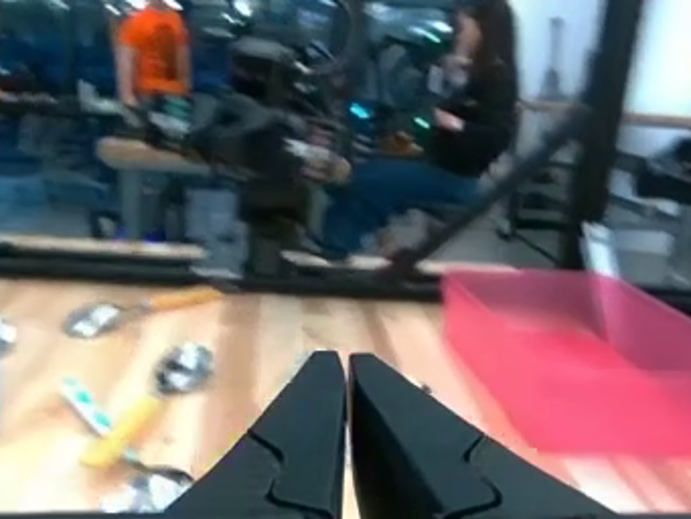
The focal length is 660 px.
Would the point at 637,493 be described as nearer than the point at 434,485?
No

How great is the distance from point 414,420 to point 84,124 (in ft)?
15.429

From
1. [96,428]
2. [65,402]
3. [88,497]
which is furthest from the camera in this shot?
[65,402]

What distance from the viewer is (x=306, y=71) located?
633 mm

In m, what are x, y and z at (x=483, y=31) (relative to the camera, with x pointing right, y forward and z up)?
(0.529, 2.623, 0.888)

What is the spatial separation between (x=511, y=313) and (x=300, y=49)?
35.1 centimetres

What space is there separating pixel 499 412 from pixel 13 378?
392 millimetres

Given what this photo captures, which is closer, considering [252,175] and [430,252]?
[252,175]

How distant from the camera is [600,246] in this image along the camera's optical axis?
769mm

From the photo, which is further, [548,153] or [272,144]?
[548,153]

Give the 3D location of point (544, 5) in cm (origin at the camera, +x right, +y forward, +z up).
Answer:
(145.2, 501.2, 187.9)

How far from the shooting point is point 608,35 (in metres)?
0.737

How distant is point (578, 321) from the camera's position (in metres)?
0.731

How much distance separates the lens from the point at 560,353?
67.2cm

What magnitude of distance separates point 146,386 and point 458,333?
0.972ft

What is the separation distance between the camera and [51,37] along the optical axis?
4.088m

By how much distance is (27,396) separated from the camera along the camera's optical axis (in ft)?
1.565

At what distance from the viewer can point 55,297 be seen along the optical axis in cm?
68.2

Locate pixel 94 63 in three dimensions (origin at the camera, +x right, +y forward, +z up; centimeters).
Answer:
(-166.2, 420.0, 129.1)

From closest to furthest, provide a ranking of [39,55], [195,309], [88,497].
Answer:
[88,497], [195,309], [39,55]

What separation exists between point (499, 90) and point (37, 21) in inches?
120.63

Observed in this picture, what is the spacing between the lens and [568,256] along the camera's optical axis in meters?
0.802

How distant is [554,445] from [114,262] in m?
0.542
